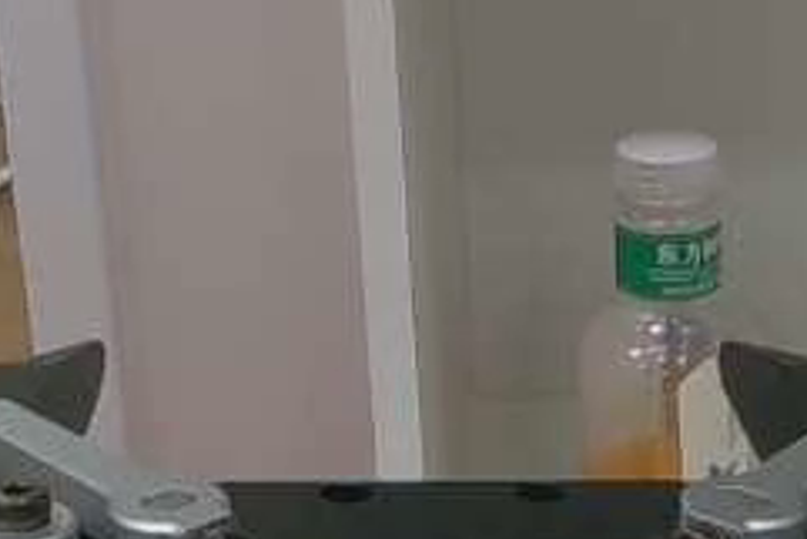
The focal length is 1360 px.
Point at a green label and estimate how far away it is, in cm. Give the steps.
Position in the image: (664, 266)
Opposite edges: (617, 262), (718, 262)
Span in pixels = 718 - 617 = 101 px
Physical span ≈ 3.7 cm
Depth = focal length · physical span / span in pixels = 1360 · 3.7 / 101 = 49.8 cm
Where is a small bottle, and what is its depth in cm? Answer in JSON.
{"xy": [657, 416], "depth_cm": 50.6}
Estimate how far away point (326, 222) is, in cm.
77.1
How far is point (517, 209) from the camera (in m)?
0.735
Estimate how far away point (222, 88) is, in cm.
76.0
